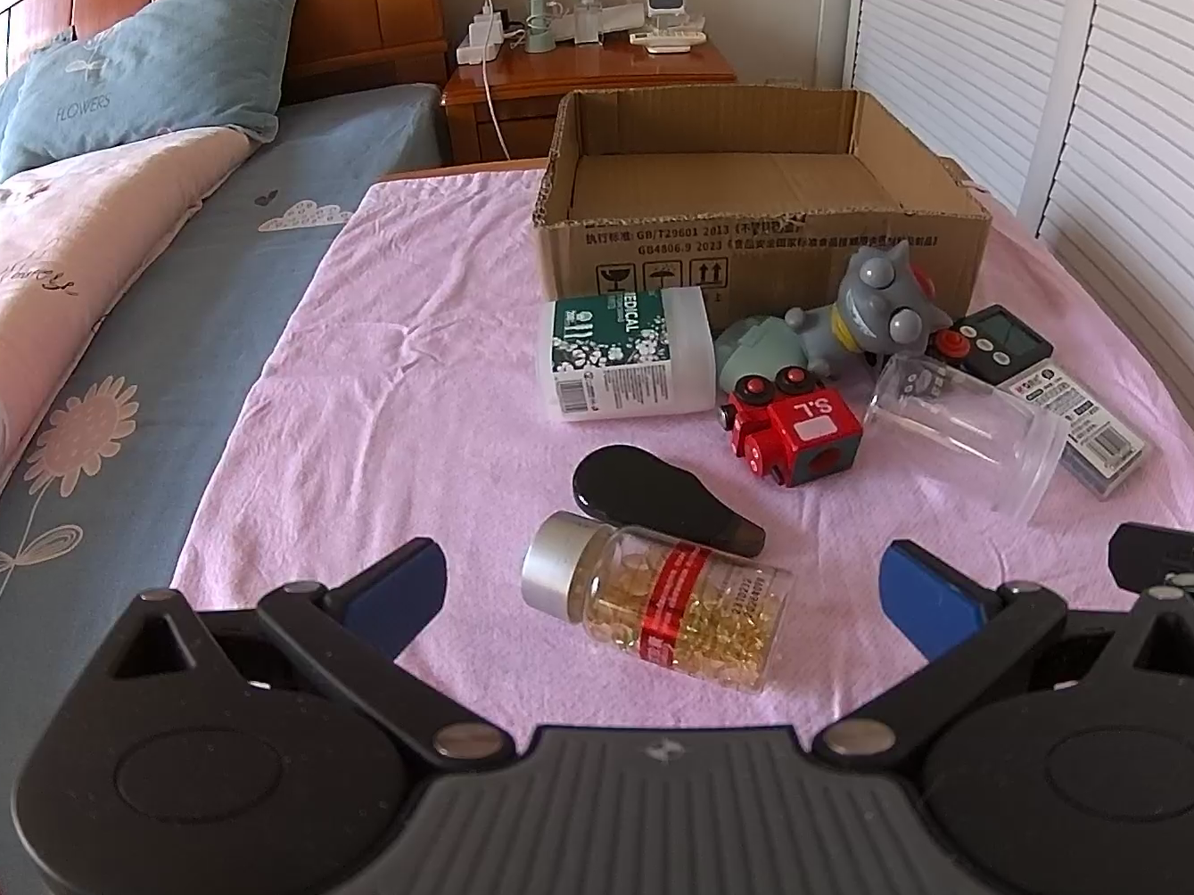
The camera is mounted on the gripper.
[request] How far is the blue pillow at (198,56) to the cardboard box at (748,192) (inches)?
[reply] 37.4 inches
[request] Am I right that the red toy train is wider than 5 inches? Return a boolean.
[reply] false
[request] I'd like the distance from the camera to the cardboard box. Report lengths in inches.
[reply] 19.0 inches
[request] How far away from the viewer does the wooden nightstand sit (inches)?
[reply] 37.7 inches
